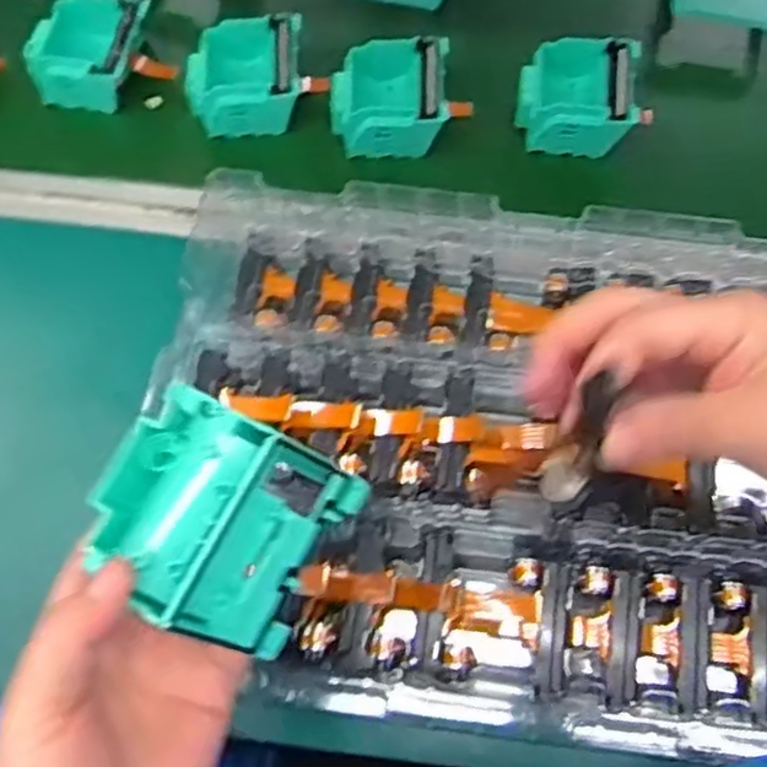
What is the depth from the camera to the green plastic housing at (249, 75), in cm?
57.3
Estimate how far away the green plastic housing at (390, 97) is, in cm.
56.8
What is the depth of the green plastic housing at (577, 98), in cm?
58.1
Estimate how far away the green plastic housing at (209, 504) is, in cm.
28.5
